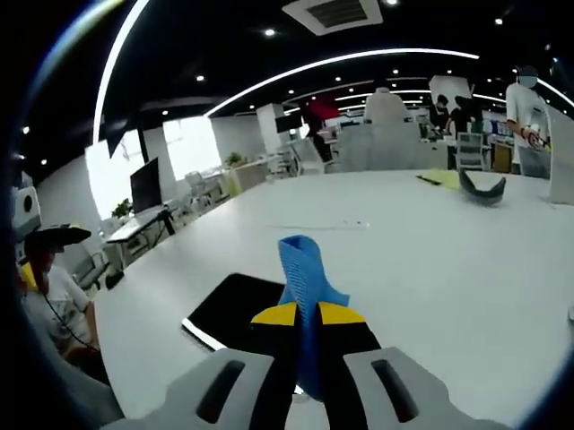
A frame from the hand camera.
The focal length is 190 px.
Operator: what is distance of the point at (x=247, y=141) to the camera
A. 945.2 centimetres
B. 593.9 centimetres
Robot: B. 593.9 centimetres
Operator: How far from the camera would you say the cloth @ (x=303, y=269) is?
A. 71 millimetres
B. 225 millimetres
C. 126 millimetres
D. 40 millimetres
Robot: C. 126 millimetres
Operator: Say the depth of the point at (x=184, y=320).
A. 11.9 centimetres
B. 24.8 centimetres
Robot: B. 24.8 centimetres
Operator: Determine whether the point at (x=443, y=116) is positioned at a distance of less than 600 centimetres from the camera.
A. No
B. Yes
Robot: B. Yes
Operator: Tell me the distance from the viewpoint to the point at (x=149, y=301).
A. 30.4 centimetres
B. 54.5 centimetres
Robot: A. 30.4 centimetres
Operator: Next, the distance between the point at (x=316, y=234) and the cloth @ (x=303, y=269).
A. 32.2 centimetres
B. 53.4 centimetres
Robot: A. 32.2 centimetres
